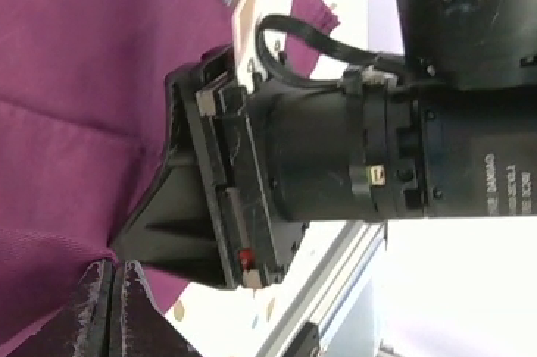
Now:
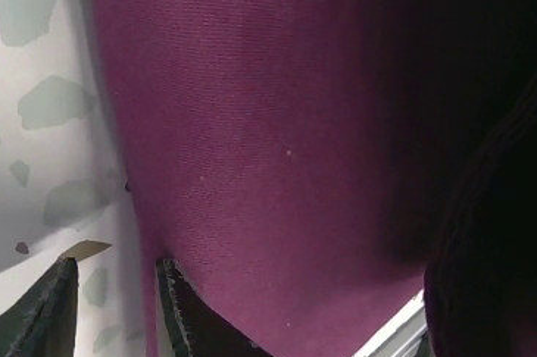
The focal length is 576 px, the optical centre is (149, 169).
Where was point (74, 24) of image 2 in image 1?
out of view
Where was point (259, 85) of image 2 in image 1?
out of view
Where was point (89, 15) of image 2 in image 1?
out of view
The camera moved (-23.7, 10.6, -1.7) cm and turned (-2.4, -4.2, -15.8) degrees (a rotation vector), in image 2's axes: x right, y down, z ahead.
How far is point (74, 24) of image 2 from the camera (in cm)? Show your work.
Same point in image 1: out of view, so can't triangulate
Depth ≈ 13.1 cm
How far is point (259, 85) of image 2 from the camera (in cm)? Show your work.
Same point in image 1: out of view, so can't triangulate
Depth ≈ 15.2 cm
